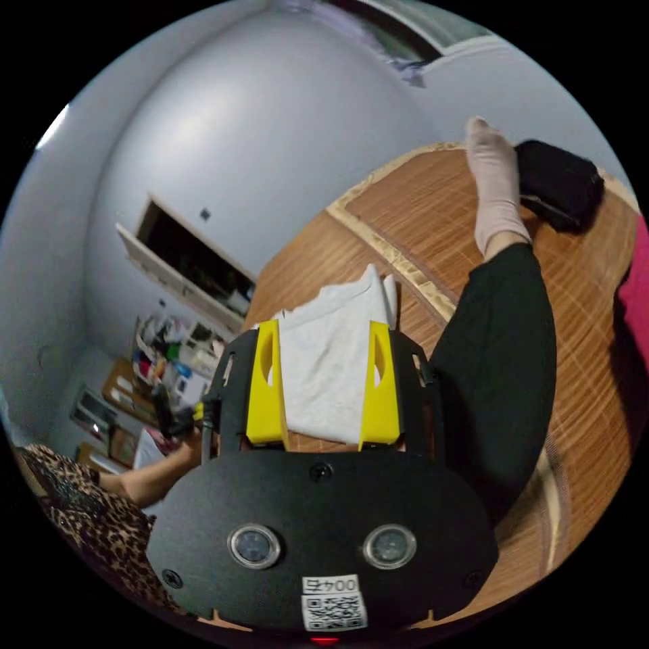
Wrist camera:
Query: Find the real distance, not the image one, between the sweatshirt at pixel (x=331, y=365) and the cluttered shelf at pixel (x=169, y=352).
1: 3.7 metres
2: 6.6 metres
Result: 1
Query: Compare the depth of the cluttered shelf at pixel (x=169, y=352) and the sweatshirt at pixel (x=331, y=365); which is closer to the camera?
1: the cluttered shelf
2: the sweatshirt
Result: 2
Query: depth from camera for the mat at pixel (x=419, y=223)
1: 0.6 metres
2: 1.1 metres
Result: 1
Query: What's the distance between the mat at pixel (x=419, y=223) and the spot at (x=257, y=238)?
1: 4.4 metres
2: 2.3 metres
Result: 2
Query: Checking: how far is the spot at (x=352, y=284) from my camera right now?
1: 0.3 metres
2: 0.6 metres
Result: 2
Query: How far is the spot at (x=255, y=215) from where the picture was taken?
1: 0.9 metres
2: 0.6 metres
3: 1.4 metres
4: 2.0 metres
Result: 4
Query: If you stretched a string from the spot at (x=289, y=176) straight to the spot at (x=191, y=226), how long would it be?
1: 1.6 metres
2: 1.0 metres
3: 2.6 metres
Result: 1
